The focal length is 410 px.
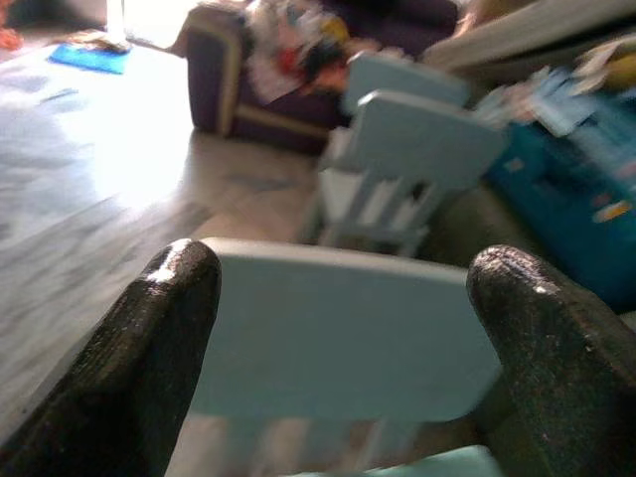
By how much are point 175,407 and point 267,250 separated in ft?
0.910

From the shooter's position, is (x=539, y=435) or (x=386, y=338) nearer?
(x=539, y=435)

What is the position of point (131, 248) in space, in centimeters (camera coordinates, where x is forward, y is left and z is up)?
(118.5, 56.6, -3.9)

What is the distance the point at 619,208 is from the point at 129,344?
3.100 ft

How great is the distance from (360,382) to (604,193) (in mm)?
699

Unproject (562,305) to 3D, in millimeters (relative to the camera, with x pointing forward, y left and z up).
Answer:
(71, -43, -12)

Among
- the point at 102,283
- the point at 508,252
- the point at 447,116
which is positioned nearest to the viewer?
the point at 508,252

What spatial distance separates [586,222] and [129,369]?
3.172 feet

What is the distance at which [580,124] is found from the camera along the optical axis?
3.017ft

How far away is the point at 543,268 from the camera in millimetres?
83

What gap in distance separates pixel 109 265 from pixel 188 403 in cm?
117.0

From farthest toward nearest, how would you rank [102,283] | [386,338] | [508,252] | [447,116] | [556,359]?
1. [102,283]
2. [447,116]
3. [386,338]
4. [508,252]
5. [556,359]

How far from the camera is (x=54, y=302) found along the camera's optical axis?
0.969 m

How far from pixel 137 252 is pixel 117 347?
1229mm

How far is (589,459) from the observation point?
0.218 feet

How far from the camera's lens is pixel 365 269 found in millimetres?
370

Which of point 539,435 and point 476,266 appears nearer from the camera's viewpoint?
point 539,435

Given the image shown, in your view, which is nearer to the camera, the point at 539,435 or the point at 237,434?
the point at 539,435

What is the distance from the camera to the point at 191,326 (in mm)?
82

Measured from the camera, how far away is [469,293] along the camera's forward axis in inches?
4.15

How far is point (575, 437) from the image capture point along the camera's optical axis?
0.220ft

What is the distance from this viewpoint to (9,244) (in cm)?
106.7

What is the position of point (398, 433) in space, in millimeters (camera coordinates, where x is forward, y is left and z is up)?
(489, -93, -242)
